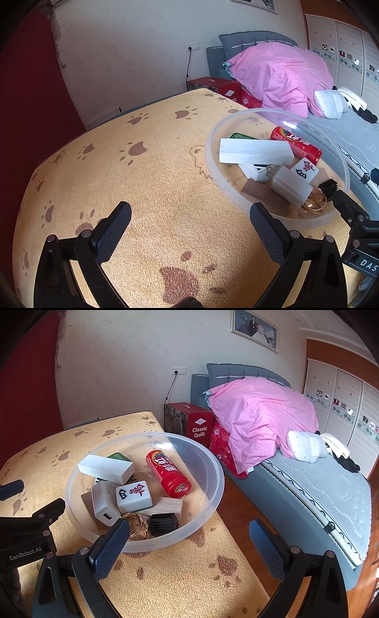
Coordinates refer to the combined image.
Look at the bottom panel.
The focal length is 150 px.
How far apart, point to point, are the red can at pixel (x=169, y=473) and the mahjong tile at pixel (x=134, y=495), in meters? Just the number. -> 0.06
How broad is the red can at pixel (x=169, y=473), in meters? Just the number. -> 0.03
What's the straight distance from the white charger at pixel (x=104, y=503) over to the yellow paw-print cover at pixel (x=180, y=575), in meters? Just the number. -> 0.10
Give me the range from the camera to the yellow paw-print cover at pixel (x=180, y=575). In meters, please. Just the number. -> 0.12
